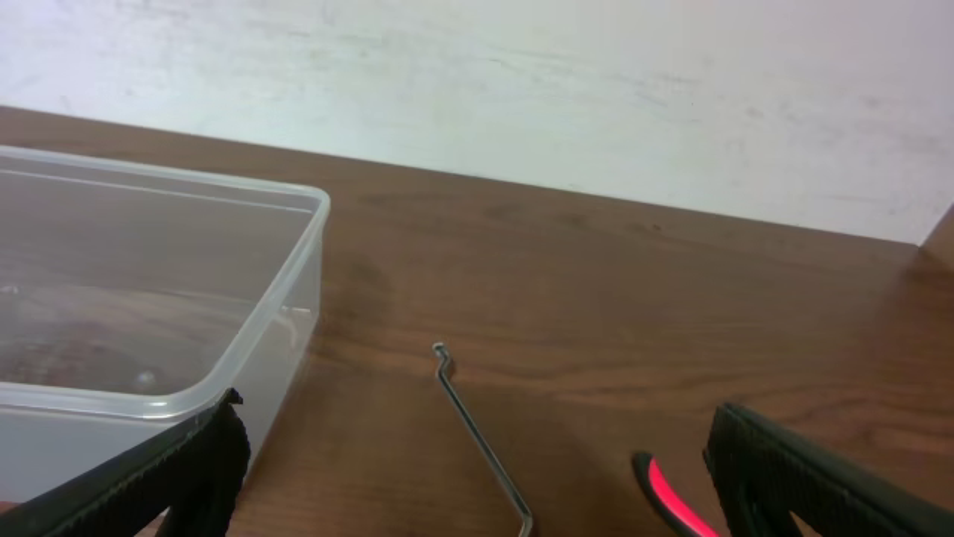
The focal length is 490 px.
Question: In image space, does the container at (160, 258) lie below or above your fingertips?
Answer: In the image, the container at (160, 258) is above the fingertips.

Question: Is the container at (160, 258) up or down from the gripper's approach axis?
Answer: It's down.

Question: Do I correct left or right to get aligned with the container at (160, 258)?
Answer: I'd say left.

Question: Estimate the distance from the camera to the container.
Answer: Somewhere near 342 millimeters.

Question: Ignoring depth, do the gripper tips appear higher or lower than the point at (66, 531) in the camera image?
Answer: The gripper tips are higher in the camera image.

